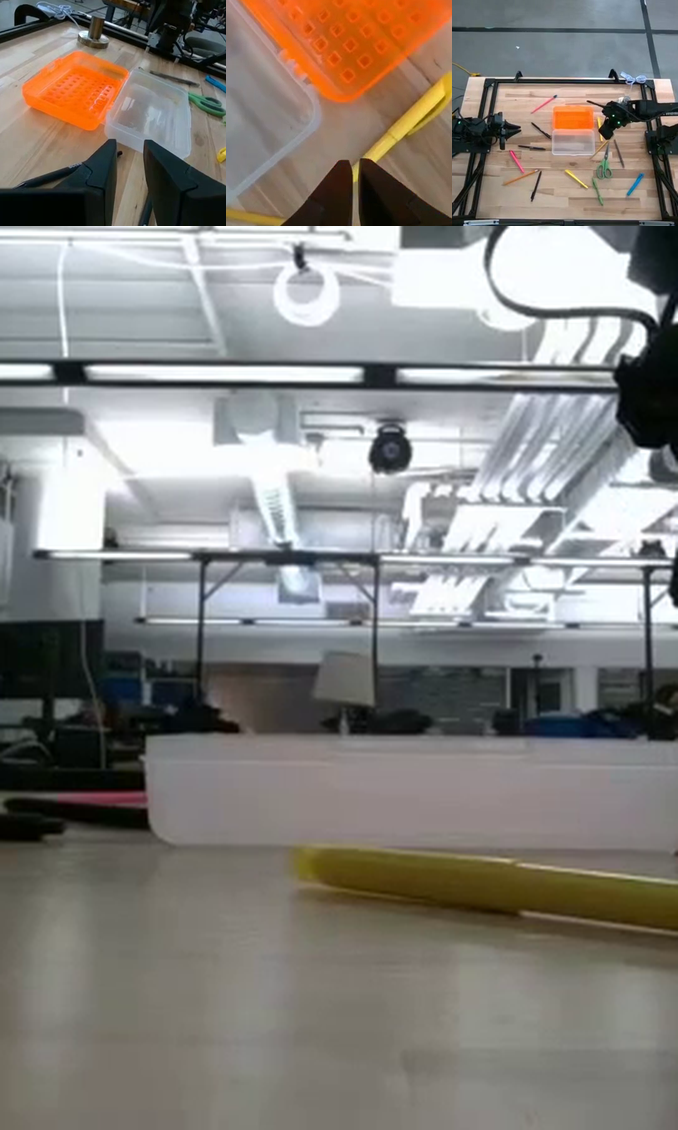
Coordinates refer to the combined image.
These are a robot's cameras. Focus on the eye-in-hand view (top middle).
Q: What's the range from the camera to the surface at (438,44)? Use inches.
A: 9.0 inches
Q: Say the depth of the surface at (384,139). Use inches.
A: 8.7 inches
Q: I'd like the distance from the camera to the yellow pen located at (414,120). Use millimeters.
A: 218 millimeters
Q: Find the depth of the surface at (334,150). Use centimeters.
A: 22.9 centimeters
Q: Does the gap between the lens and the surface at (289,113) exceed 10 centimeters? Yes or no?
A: yes
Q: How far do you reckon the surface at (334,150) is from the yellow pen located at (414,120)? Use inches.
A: 2.6 inches
